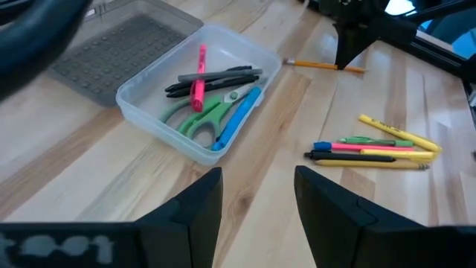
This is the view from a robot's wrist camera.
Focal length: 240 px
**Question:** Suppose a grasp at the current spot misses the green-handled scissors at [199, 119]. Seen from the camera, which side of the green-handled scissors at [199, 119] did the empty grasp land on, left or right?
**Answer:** Right

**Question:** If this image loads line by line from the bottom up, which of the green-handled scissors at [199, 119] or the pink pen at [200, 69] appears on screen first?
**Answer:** The green-handled scissors

